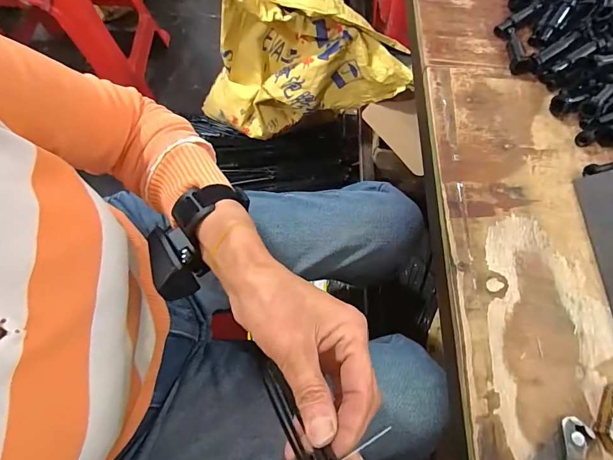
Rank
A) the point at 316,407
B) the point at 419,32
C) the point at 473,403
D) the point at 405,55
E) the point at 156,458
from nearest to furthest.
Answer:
the point at 316,407 → the point at 473,403 → the point at 156,458 → the point at 419,32 → the point at 405,55

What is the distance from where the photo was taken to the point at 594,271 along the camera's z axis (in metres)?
0.38

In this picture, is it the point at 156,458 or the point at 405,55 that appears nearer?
the point at 156,458

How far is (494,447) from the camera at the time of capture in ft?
1.05

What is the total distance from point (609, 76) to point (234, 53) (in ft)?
2.88

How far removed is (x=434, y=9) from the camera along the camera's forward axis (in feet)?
1.62

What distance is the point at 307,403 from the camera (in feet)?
0.72

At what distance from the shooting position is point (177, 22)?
1.46 meters

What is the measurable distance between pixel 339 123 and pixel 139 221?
963 millimetres

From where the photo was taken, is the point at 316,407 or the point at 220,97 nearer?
the point at 316,407

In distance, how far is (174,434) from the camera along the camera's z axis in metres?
0.43

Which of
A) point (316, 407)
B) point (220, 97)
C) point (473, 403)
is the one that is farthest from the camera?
point (220, 97)

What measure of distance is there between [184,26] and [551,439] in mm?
1644

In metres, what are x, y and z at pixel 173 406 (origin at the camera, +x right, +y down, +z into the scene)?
(-0.152, 0.203, 0.446)

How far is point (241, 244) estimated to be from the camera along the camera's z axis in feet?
0.88

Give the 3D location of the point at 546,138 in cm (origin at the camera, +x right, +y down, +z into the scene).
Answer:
(28.7, -11.0, 42.8)

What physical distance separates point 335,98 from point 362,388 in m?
0.90

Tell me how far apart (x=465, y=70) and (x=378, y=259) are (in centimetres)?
26.7

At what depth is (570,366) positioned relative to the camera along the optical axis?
0.34 m

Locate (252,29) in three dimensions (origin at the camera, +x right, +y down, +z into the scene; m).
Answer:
(-0.140, -0.526, 0.975)

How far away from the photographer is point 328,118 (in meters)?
1.31

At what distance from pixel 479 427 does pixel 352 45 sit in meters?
0.83

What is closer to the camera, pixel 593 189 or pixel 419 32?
pixel 593 189
